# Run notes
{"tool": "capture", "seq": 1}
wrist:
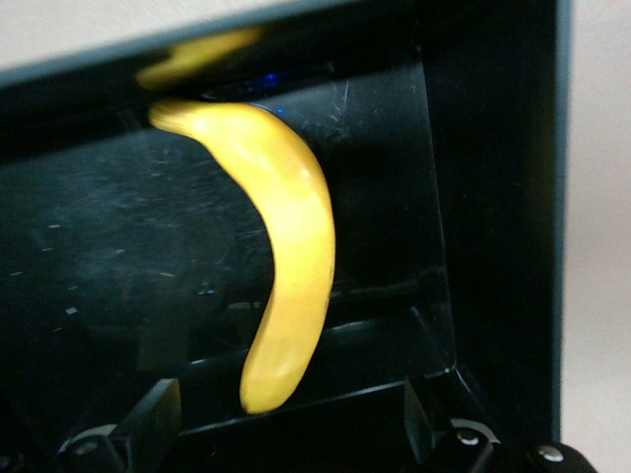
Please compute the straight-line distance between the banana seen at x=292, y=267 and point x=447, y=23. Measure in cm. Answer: About 13.2 cm.
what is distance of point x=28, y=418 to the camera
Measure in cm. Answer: About 25.5 cm.
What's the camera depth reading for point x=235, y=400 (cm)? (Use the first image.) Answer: About 26.8 cm.
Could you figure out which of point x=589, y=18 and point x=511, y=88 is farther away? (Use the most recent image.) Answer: Point x=589, y=18.
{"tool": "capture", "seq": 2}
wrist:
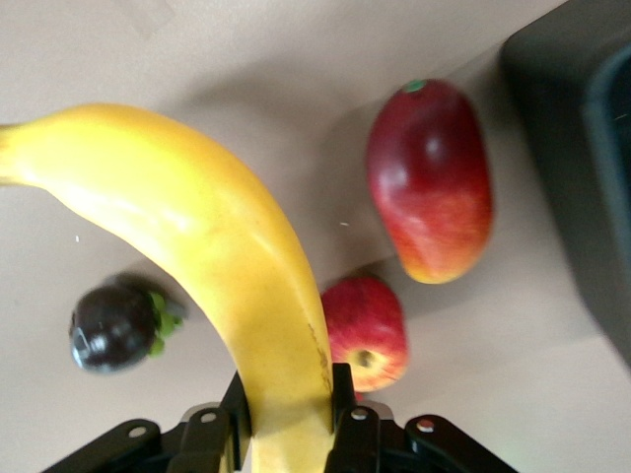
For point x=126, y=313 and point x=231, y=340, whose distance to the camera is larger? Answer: Point x=126, y=313.
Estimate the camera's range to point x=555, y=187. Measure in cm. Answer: About 21.8 cm.
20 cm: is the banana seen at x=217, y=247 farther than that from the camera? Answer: No.
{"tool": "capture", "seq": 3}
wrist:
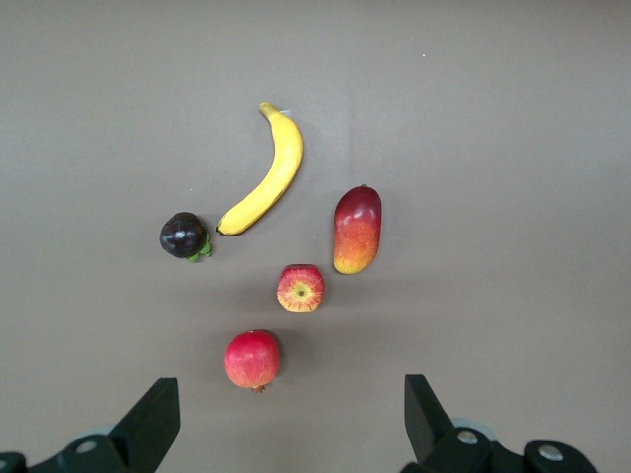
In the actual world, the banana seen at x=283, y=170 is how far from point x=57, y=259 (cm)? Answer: About 35.7 cm.
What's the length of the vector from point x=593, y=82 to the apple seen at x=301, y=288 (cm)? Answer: About 50.1 cm.
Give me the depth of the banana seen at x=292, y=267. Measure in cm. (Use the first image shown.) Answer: About 19.3 cm.
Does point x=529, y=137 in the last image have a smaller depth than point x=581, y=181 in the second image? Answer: No.
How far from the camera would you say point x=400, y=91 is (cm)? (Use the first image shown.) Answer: About 20.3 cm.
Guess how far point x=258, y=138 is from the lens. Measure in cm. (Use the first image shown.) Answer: About 17.5 cm.
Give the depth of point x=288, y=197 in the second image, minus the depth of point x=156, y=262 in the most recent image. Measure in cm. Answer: -30.5 cm.
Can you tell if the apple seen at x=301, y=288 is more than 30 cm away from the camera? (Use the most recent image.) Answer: Yes.
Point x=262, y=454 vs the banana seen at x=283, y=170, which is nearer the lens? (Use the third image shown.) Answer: The banana seen at x=283, y=170.
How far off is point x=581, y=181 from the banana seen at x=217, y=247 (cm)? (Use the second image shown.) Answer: About 16.4 cm.
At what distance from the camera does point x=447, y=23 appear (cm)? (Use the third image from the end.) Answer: About 16.7 cm.
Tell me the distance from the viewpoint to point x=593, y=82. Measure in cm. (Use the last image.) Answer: About 53.3 cm.
